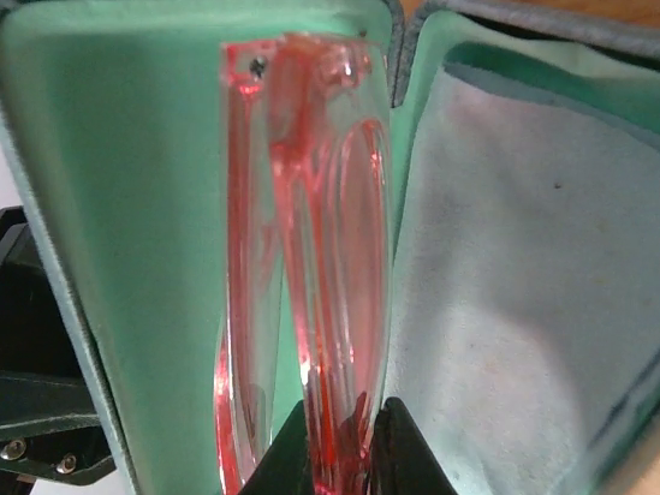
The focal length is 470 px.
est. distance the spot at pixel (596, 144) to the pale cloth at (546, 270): 1.0 inches
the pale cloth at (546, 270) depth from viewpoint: 3.6 inches
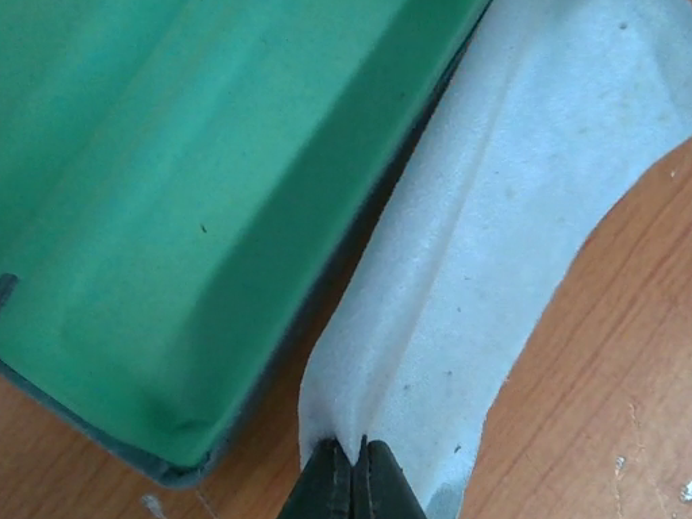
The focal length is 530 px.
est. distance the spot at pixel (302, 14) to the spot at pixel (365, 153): 1.8 inches
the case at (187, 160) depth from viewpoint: 5.7 inches
